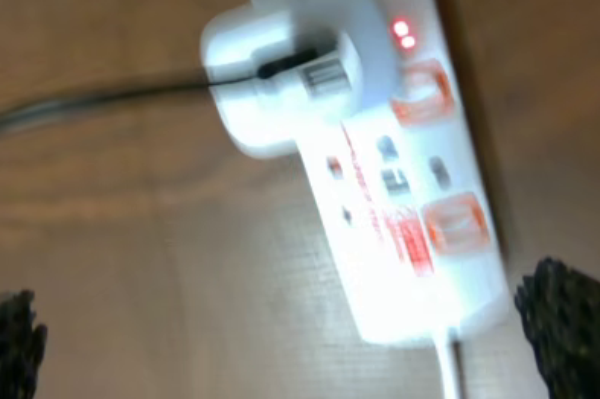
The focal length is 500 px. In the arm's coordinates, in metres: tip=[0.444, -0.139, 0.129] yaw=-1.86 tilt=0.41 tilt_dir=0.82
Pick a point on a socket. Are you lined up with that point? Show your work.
Socket: at (387, 153)
Going straight down, the gripper lands at: (363, 159)
Gap right in the picture ≈ 0.009 m
Gap up in the picture ≈ 0.004 m
Picture right, in the arm's axes = (cos(yaw), sin(yaw)) = (cos(-1.86), sin(-1.86)) = (-0.285, -0.958)
Picture up, in the arm's axes = (-sin(yaw), cos(yaw)) = (0.958, -0.285)
Move = gap right × picture right + gap up × picture up = 0.009 × (-0.285, -0.958) + 0.004 × (0.958, -0.285) = (0.001, -0.010) m
Goal = tip + move = (0.444, -0.139) + (0.001, -0.010) = (0.445, -0.149) m
Length of the move = √(0.001² + (-0.010)²) = 0.010 m
Lined up (within 0.02 m)? 0.010 < 0.02, so yes
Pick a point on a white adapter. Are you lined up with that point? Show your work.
White adapter: at (273, 76)
Going straight down, the gripper lands at: (363, 159)
Gap right in the picture ≈ -0.025 m
Gap up in the picture ≈ 0.035 m
Picture right, in the arm's axes = (cos(yaw), sin(yaw)) = (cos(-1.86), sin(-1.86)) = (-0.285, -0.958)
Picture up, in the arm's axes = (-sin(yaw), cos(yaw)) = (0.958, -0.285)
Move = gap right × picture right + gap up × picture up = -0.025 × (-0.285, -0.958) + 0.035 × (0.958, -0.285) = (0.041, 0.014) m
Goal = tip + move = (0.444, -0.139) + (0.041, 0.014) = (0.485, -0.125) m
Length of the move = √(0.041² + 0.014²) = 0.043 m
Lined up (within 0.02 m)? 0.043 ≥ 0.02, so no
